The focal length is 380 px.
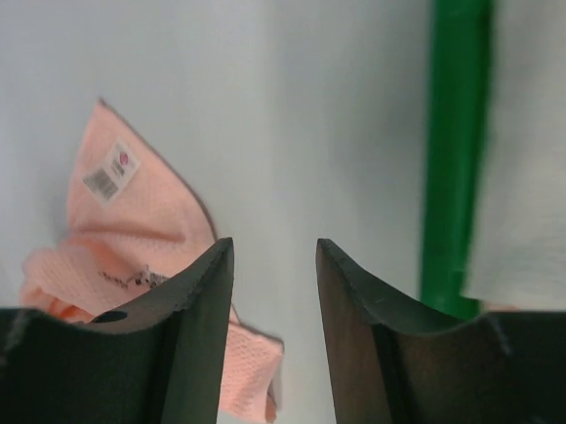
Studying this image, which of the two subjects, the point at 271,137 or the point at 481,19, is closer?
the point at 481,19

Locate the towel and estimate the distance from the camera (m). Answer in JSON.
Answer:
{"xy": [119, 222], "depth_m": 0.318}

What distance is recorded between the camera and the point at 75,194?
34.1 cm

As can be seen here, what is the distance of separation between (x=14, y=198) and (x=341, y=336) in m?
0.427

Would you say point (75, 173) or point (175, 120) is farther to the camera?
point (75, 173)

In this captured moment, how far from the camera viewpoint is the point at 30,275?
0.318 meters

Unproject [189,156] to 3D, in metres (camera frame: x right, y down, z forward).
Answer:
(-0.065, -0.038, 0.267)

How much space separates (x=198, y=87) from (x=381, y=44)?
0.117 meters

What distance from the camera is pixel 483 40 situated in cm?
12.8

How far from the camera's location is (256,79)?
8.93 inches

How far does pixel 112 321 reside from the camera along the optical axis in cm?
7.1

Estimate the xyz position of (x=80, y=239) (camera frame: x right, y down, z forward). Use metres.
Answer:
(-0.181, 0.024, 0.339)

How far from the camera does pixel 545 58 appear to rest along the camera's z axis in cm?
13.2

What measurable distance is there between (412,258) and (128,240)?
0.220 metres

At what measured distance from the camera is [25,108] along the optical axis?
0.340 meters

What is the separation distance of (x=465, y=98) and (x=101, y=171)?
27.2cm

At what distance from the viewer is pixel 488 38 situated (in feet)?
0.419

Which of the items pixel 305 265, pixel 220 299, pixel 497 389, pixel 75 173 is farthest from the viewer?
pixel 75 173
